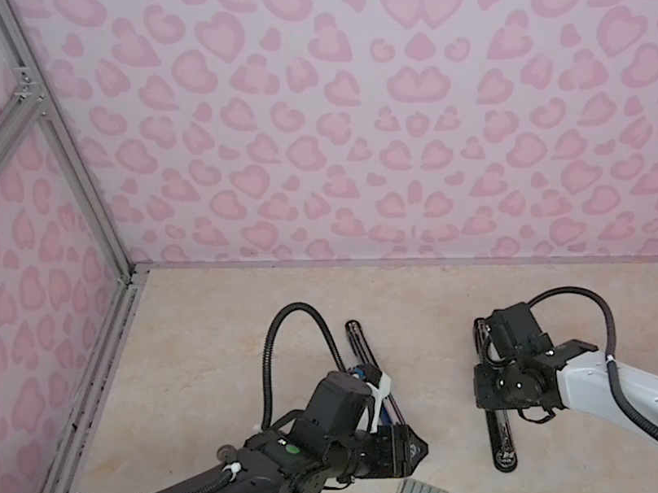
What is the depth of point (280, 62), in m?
0.94
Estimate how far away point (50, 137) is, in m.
0.99
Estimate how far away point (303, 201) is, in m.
1.15
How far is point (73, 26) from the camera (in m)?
0.89
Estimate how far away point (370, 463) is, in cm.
75.4
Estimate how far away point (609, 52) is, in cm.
94.8
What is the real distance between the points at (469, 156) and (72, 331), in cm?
77.4
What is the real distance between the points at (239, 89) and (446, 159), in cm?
36.9
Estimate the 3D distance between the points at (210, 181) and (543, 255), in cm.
67.3
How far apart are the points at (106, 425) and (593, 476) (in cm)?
78.7
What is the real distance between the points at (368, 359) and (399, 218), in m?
0.29
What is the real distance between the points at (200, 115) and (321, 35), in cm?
24.7
